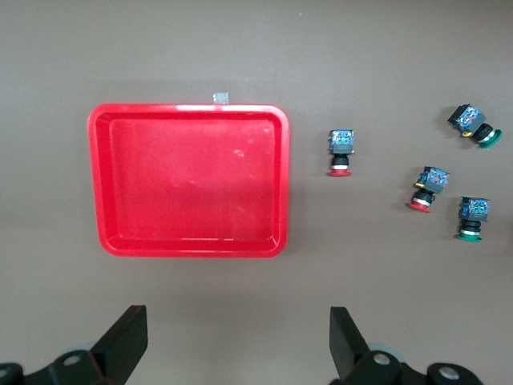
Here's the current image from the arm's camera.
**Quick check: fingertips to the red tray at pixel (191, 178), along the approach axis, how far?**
395 millimeters

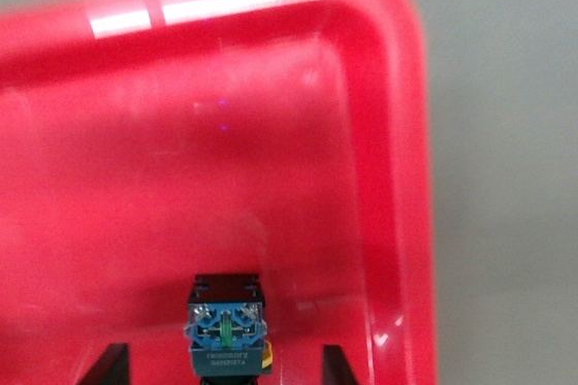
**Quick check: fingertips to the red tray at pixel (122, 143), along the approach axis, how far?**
25 millimeters

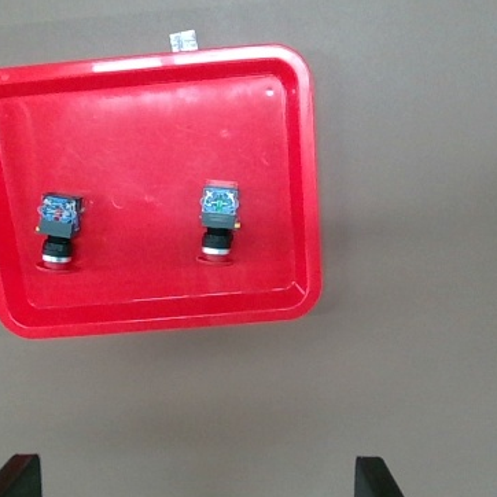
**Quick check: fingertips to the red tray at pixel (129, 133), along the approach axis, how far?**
374 millimeters

